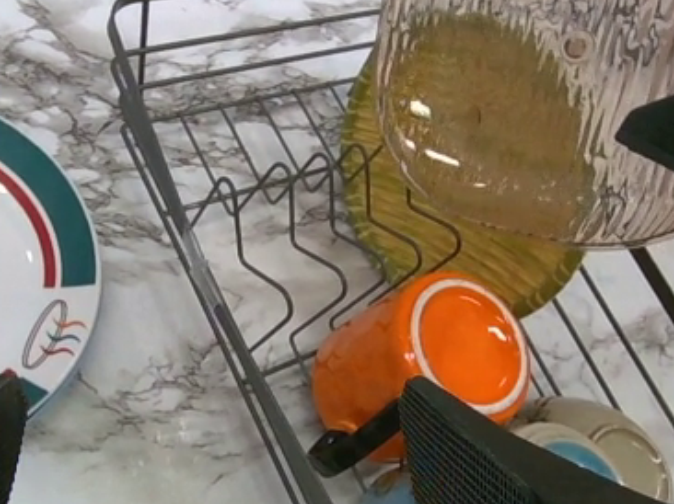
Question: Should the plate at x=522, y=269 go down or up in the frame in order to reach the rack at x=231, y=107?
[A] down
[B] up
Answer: [B]

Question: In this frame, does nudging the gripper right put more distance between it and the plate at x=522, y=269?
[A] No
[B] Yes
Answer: [A]

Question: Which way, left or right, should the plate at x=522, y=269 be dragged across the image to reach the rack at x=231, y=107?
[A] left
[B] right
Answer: [A]

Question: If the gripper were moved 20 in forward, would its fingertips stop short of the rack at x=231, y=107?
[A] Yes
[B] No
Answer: [B]

